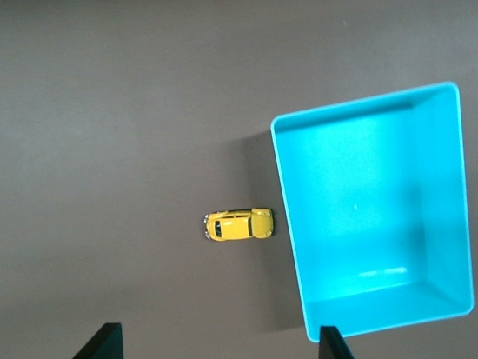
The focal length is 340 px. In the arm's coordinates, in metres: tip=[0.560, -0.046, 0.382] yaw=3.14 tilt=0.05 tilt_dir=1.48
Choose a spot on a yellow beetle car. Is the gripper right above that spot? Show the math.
Yellow beetle car: pixel (239, 224)
Where the gripper would land: (238, 207)
Offset right in the image: about 0.002 m
Offset up in the image: about -0.022 m
Image right, in the arm's axes = (cos(yaw), sin(yaw)) = (cos(3.14), sin(3.14)) = (-1.000, 0.002)
Image up, in the arm's axes = (-sin(yaw), cos(yaw)) = (-0.002, -1.000)
Move = offset right * image right + offset up * image up = 0.002 * (-1.000, 0.002) + (-0.022) * (-0.002, -1.000) = (-0.002, 0.022) m
Goal = tip + move = (0.560, -0.046) + (-0.002, 0.022) = (0.558, -0.024) m
Length of the move = sqrt((-0.002)^2 + 0.022^2) = 0.022 m
Lined up (within 0.02 m)? 0.022 >= 0.02, so no
